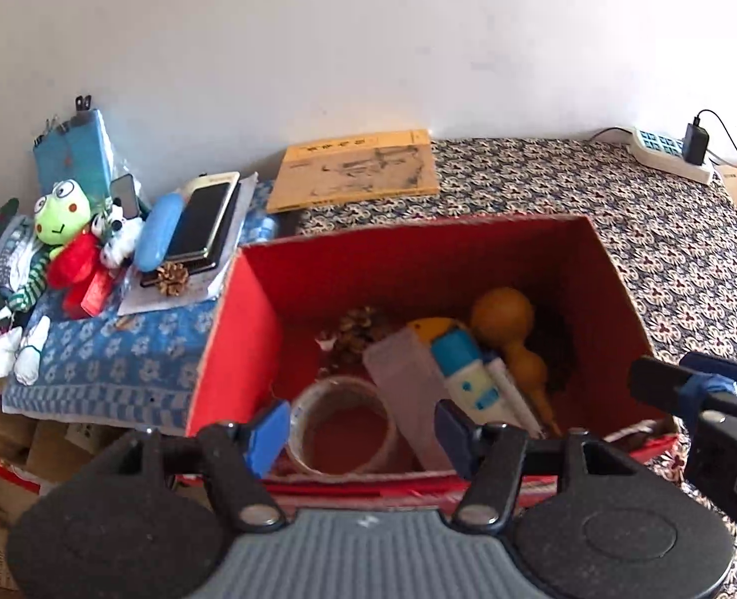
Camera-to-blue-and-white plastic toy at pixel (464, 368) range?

~28.8 centimeters

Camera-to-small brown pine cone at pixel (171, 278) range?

~45.6 centimeters

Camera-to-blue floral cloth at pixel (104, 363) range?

~42.4 centimeters

